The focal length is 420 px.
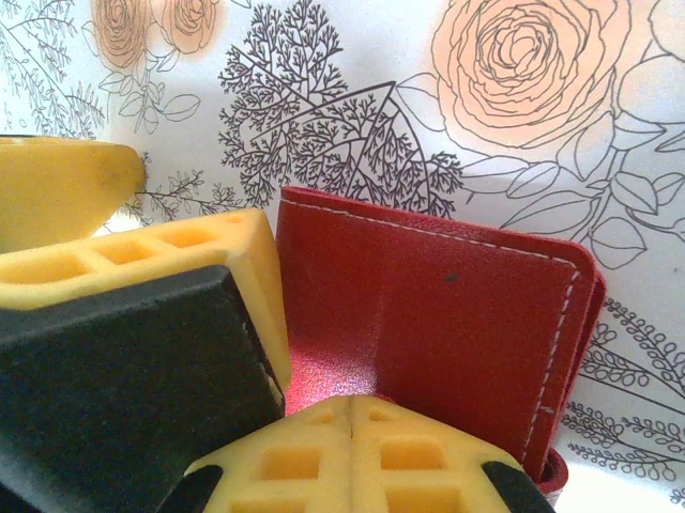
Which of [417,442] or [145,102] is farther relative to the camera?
[145,102]

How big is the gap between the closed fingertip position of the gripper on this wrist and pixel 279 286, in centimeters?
3.3

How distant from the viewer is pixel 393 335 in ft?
0.30

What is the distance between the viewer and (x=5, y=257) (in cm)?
6.1

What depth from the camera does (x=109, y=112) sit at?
0.551 ft

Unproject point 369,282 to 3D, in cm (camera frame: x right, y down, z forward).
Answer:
(0.5, 0.6, 9.2)

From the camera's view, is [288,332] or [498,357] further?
[288,332]

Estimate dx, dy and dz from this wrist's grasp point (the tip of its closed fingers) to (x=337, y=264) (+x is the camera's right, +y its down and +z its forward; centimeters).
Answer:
(-0.3, -3.4, 0.3)

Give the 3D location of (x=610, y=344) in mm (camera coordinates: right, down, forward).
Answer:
(53, 18, 82)

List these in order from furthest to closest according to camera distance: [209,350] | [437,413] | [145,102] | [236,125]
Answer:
[145,102]
[236,125]
[437,413]
[209,350]

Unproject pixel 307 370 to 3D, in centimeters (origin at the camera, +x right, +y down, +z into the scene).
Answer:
(-0.9, 2.9, 10.5)

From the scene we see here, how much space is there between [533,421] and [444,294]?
29mm

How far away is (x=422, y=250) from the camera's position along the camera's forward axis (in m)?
0.09

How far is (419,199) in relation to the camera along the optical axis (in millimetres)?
100

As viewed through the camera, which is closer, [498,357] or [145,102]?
[498,357]

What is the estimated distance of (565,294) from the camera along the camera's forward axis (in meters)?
0.07

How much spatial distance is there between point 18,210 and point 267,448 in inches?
4.92

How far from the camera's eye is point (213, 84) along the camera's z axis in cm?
13.2

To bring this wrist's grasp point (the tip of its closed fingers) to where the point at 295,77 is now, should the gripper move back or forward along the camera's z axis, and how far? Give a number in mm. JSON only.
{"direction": "forward", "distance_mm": 20}

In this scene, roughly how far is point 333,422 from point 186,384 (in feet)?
0.09

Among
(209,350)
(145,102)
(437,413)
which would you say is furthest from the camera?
(145,102)

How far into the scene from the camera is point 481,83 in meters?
0.09

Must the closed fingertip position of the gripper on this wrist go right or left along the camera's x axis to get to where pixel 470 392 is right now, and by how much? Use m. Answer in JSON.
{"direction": "right", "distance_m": 0.024}

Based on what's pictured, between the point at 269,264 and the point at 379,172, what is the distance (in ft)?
0.12

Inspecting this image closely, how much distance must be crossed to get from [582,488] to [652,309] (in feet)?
0.14

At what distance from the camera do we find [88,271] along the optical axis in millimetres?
61
